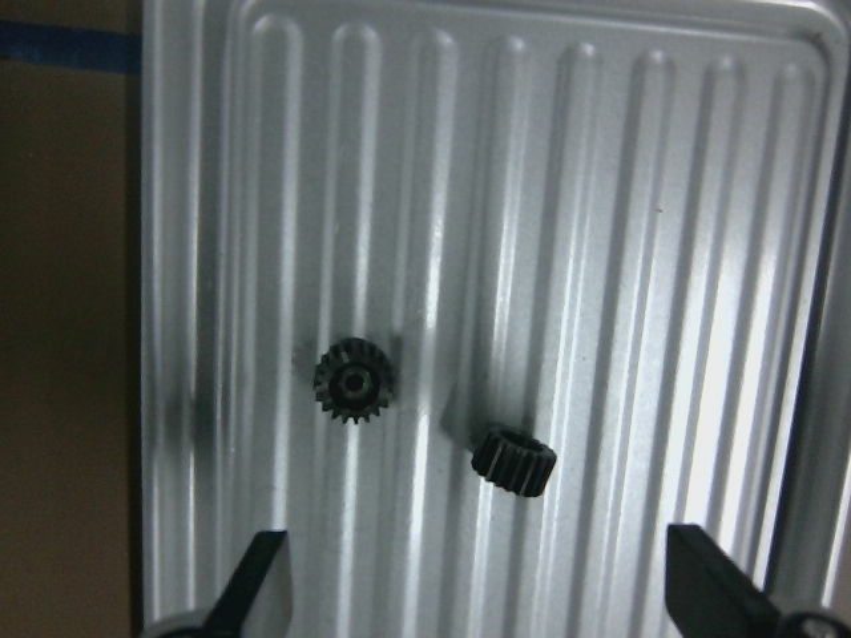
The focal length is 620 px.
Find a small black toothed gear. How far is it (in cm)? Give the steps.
Position in the image: (353, 378)
Opposite edges: (353, 338), (353, 420)
Apparent span = 420 − 338 = 82 px
True span ≈ 2.2 cm
Distance from the camera = focal length × true span ÷ apparent span = 620 × 2.2 ÷ 82 = 16.6 cm
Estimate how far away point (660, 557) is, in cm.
19.3
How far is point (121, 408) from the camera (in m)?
0.17
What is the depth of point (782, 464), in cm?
19.1
